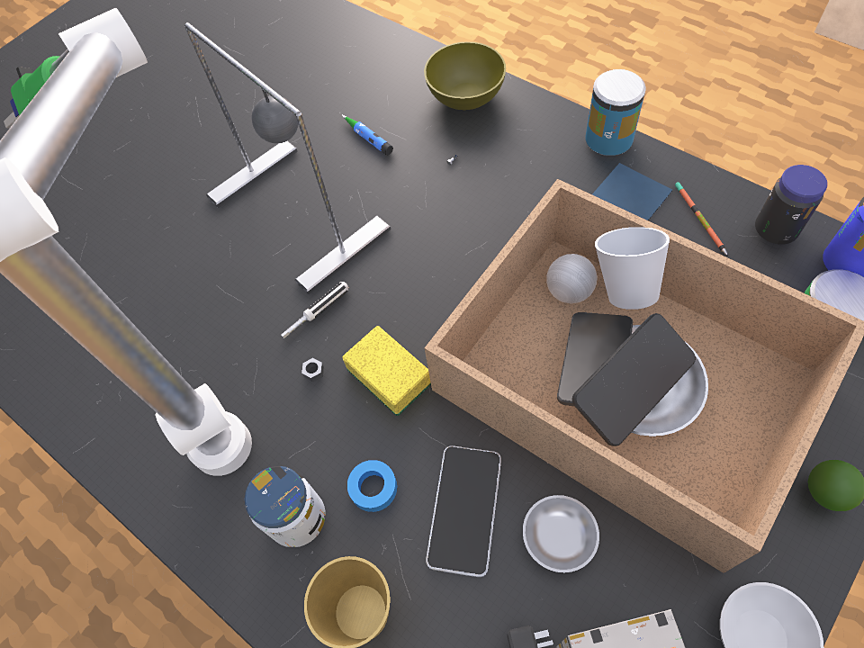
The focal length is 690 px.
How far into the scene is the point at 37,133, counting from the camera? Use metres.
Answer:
Close to 0.527 metres.
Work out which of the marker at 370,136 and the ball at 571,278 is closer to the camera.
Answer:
The nearer one is the ball.
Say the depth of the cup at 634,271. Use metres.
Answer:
It's 0.804 metres away.
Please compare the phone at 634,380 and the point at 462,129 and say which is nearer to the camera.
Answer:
The phone at 634,380 is nearer the lens.
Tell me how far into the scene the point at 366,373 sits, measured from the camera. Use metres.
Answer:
0.875 metres or so.
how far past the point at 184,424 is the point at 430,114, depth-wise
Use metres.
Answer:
The gap is 0.393 metres.
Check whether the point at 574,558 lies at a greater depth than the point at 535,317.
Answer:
No
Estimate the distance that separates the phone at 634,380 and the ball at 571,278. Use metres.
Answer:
0.173 metres or so.
